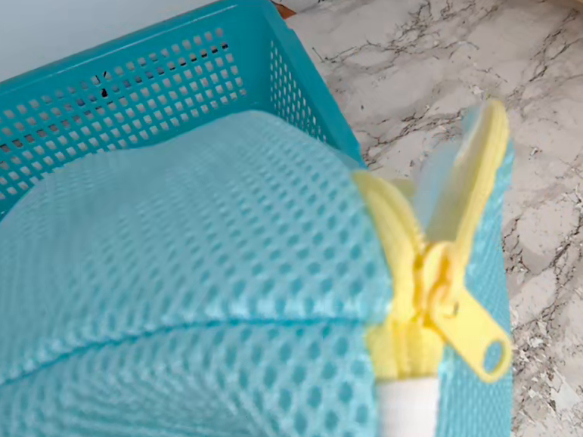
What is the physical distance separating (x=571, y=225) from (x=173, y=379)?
44.8cm

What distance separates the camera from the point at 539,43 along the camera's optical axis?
1.750ft

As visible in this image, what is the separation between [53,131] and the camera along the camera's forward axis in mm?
517

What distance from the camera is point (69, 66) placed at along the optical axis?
18.94 inches

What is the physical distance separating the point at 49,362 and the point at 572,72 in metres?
0.563

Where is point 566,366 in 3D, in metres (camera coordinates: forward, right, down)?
(0.393, 0.230, 0.116)

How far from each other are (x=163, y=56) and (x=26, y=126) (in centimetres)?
13.1

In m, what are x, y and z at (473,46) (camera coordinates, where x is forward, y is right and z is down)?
(0.547, 0.211, -0.185)

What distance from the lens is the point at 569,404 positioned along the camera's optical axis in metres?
0.382

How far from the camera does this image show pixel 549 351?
15.77 inches

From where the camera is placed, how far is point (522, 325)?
41.4cm

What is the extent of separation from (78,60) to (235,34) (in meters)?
0.136

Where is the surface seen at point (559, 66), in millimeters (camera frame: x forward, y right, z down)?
(516, 300, -160)

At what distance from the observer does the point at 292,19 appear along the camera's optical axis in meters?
0.609

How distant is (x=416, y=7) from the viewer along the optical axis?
587 millimetres

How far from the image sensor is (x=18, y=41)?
53.9cm

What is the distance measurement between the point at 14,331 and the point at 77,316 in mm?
17
